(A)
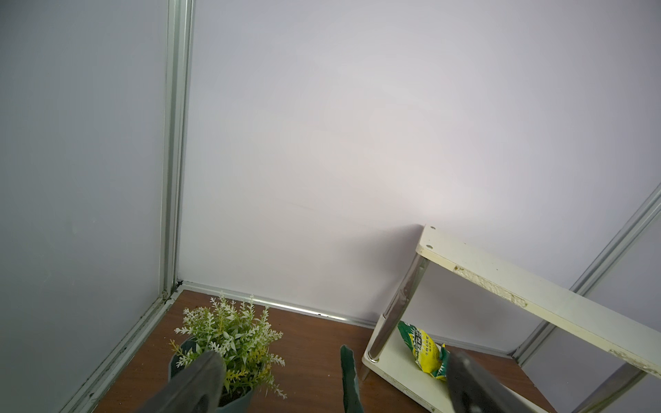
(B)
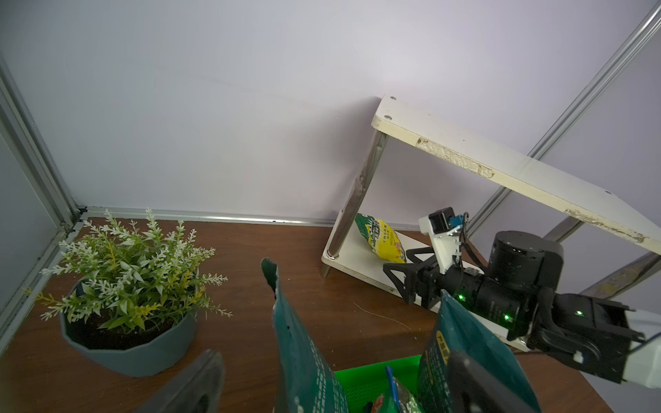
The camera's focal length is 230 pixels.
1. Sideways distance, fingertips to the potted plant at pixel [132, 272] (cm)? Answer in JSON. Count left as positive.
{"left_cm": 20.8}
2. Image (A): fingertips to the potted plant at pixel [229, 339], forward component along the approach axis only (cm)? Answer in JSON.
{"result_cm": 15.7}
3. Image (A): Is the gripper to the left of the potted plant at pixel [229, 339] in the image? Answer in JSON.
{"result": false}
